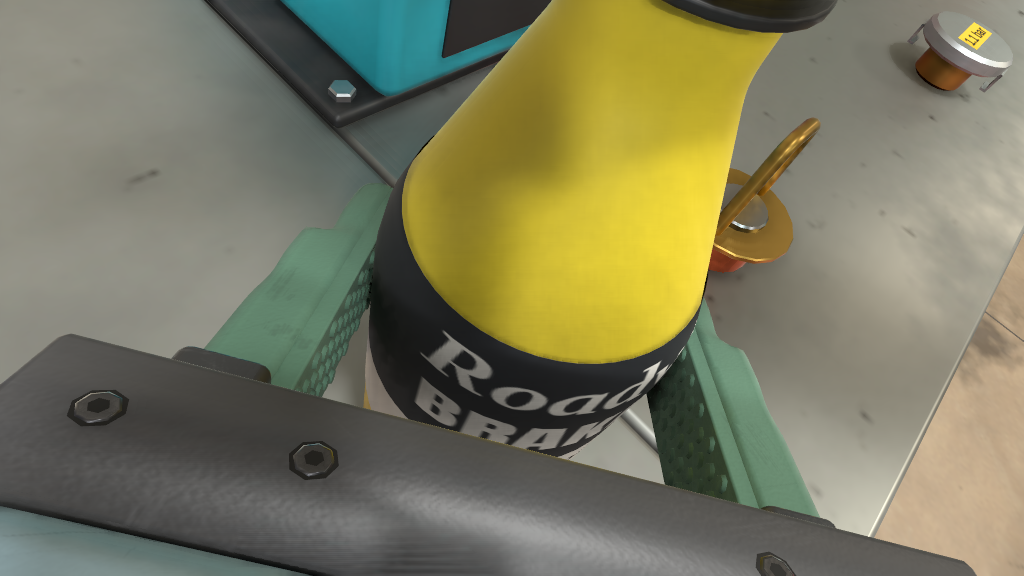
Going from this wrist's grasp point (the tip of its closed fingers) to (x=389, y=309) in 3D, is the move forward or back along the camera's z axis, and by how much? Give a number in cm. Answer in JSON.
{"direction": "back", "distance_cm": 4.4}

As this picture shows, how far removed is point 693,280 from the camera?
0.319ft

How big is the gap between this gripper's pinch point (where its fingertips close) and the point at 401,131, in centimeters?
14.2

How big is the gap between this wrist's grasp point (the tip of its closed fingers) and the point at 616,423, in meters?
0.089

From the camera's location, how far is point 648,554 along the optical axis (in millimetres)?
60

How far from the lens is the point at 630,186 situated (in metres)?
0.077

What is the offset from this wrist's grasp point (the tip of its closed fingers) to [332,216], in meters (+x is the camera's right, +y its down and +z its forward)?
(-0.075, -0.022, 0.079)

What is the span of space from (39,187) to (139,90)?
0.196 feet

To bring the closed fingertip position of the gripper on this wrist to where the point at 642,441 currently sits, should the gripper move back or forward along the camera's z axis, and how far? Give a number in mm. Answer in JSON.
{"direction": "forward", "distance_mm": 58}

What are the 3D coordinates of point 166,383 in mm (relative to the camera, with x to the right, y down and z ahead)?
(-36, 10, 60)

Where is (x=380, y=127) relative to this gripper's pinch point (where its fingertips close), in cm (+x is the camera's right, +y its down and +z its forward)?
(-6.3, -6.6, 11.2)

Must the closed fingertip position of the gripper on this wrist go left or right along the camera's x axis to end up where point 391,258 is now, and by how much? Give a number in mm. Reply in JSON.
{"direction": "left", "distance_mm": 25}

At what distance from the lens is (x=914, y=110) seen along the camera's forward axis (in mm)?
390

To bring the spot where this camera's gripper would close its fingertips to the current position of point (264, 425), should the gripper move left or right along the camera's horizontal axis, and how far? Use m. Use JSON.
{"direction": "left", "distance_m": 0.029}

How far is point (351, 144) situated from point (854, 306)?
0.801 feet

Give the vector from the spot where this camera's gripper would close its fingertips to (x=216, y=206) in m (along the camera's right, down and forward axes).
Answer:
(-0.116, -0.024, 0.069)

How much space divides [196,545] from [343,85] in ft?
0.785

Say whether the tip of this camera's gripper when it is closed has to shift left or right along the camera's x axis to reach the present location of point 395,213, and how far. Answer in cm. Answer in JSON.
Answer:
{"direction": "left", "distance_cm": 2.5}

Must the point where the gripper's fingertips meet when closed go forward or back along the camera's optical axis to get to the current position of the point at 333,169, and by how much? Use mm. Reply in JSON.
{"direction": "forward", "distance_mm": 92}

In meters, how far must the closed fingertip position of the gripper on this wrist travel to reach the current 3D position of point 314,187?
0.124
